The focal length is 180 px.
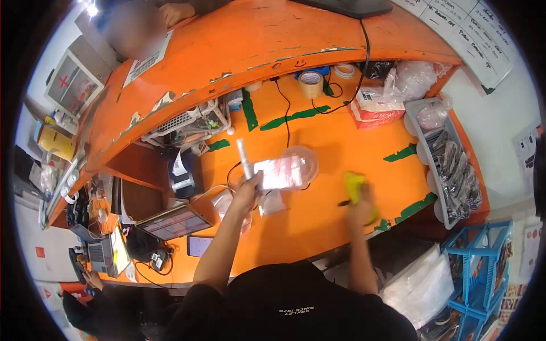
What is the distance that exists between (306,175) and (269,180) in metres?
0.16

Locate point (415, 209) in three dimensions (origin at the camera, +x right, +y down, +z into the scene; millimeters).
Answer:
(497, 119, 501)

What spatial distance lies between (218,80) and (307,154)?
1.232 feet

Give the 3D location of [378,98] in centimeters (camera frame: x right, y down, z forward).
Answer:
(33.4, -27.3, 49.5)

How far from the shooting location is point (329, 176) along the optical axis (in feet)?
1.86

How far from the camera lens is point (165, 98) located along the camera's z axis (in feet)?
0.75

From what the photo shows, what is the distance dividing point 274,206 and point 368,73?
2.422ft

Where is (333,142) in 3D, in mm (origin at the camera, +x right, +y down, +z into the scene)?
(188, -128, 606)

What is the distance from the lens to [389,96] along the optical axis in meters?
0.46

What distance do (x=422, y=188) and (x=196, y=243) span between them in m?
0.88

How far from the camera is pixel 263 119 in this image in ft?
2.17

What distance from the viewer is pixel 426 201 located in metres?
0.51

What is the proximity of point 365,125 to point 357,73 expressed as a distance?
1.094 feet

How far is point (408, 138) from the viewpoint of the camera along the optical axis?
569 millimetres

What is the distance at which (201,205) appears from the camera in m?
0.57

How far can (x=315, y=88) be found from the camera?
0.64m

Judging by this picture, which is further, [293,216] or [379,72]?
[379,72]

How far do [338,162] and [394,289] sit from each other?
0.50 metres

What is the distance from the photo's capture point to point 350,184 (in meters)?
0.54
